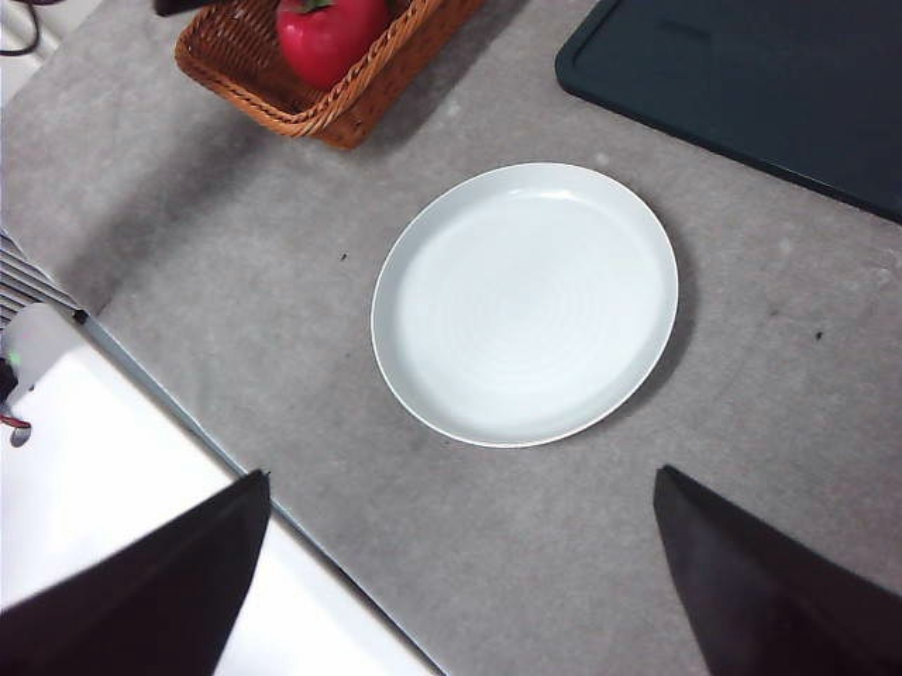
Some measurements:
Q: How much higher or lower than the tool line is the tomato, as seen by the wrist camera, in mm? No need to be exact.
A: 109 mm up
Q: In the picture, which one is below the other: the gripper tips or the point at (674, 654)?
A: the point at (674, 654)
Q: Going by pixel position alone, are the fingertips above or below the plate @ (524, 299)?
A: below
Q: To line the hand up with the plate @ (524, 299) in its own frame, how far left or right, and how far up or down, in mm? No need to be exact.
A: 38 mm right and 48 mm down
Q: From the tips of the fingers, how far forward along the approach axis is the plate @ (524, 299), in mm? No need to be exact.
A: 268 mm
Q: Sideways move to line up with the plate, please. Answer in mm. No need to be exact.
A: 38 mm right
